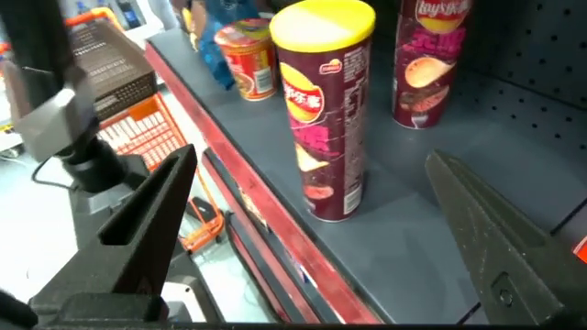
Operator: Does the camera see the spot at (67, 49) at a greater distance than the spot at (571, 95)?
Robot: yep
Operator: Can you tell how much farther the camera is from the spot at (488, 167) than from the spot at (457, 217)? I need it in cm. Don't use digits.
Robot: twenty-four centimetres
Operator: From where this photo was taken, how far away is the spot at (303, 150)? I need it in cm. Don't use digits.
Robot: twenty-seven centimetres
